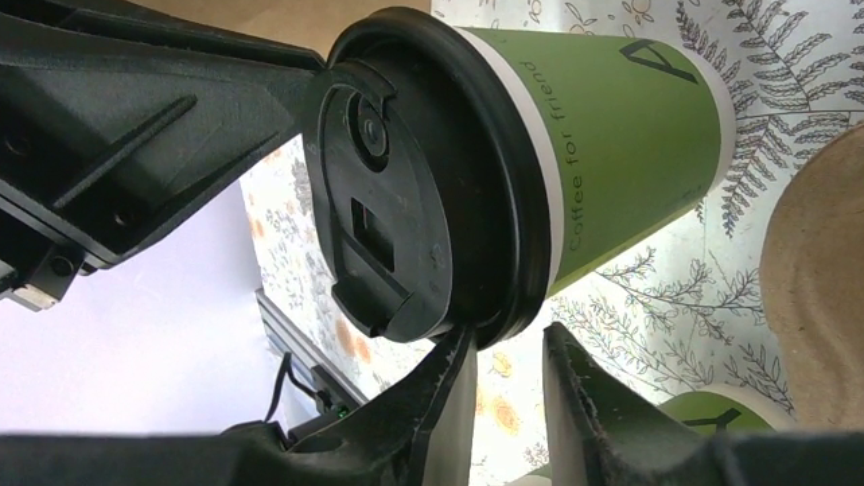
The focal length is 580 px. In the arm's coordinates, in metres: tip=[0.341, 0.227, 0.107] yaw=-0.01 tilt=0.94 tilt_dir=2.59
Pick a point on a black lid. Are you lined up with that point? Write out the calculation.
Black lid: pixel (429, 198)
Where the gripper would land if lowered vertically: (732, 227)
Error right in the image ~ -0.004 m
Error up in the image ~ 0.039 m
Image right, in the arm's axes = (cos(yaw), sin(yaw)) = (cos(-0.01), sin(-0.01)) = (1.000, -0.010)
Image up, in the arm's axes = (-sin(yaw), cos(yaw)) = (0.010, 1.000)
Move = error right * image right + error up * image up = -0.004 * (1.000, -0.010) + 0.039 * (0.010, 1.000) = (-0.004, 0.039) m
Goal = tip + move = (0.341, 0.227) + (-0.004, 0.039) = (0.337, 0.266) m
Distance to move = sqrt((-0.004)**2 + 0.039**2) = 0.039 m
Lined up (within 0.02 m)? 0.039 >= 0.02, so no
